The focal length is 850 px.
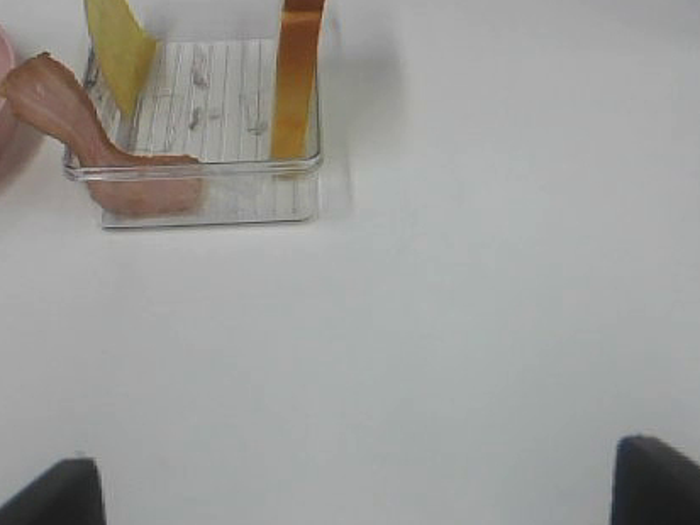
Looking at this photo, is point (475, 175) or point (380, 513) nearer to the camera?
point (380, 513)

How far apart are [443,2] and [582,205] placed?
0.677 ft

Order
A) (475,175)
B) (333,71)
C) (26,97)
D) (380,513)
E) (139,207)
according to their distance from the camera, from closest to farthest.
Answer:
(380,513) < (26,97) < (139,207) < (475,175) < (333,71)

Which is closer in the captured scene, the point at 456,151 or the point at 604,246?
the point at 604,246

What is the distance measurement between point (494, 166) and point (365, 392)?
17.1 cm

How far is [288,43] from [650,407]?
9.65 inches

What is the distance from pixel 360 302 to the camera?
430mm

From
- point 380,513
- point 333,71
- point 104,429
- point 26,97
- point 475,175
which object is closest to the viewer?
point 380,513

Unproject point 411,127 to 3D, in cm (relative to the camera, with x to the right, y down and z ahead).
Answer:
(3.7, -8.2, 51.6)

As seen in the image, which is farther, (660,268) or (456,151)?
(456,151)

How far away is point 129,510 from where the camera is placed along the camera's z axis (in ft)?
1.17

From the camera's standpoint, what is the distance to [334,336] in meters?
0.42

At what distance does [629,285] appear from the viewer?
1.433 ft

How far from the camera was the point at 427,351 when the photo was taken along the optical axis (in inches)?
16.13

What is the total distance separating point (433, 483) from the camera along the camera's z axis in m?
0.36

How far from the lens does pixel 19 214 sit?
0.47 meters

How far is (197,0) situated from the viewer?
0.56m

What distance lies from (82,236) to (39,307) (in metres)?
0.05

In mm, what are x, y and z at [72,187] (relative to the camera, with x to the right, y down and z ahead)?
(-158, -43, 485)

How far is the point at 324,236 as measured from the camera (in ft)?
1.51

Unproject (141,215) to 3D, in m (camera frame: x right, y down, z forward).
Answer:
(-0.113, -0.025, 0.460)

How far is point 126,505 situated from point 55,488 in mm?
273

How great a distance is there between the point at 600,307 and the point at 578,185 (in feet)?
0.29
